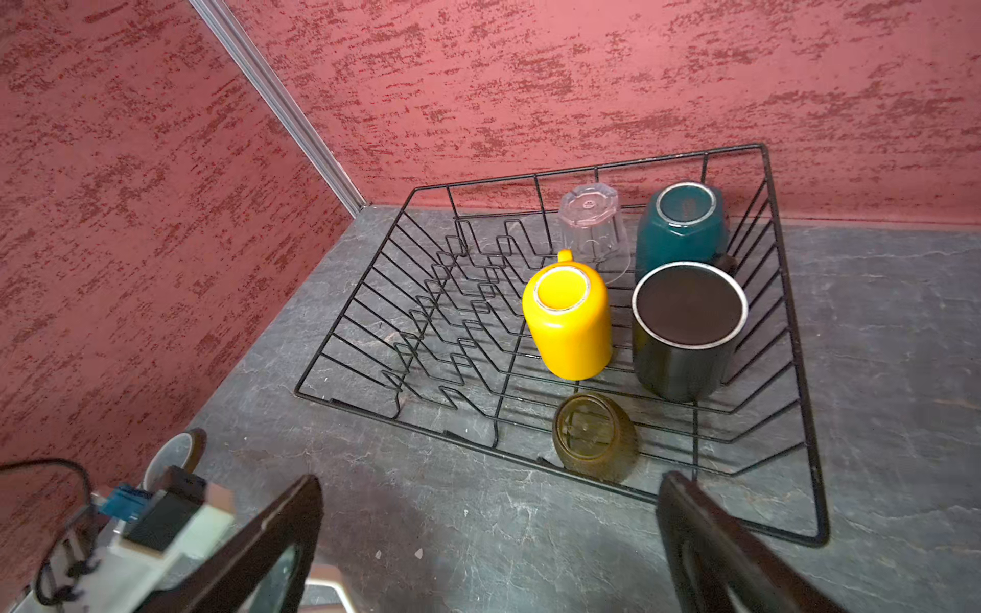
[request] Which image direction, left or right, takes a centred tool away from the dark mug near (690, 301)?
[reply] left
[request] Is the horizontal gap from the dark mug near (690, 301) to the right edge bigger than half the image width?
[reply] no
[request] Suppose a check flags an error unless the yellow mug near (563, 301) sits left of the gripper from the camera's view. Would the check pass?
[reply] no
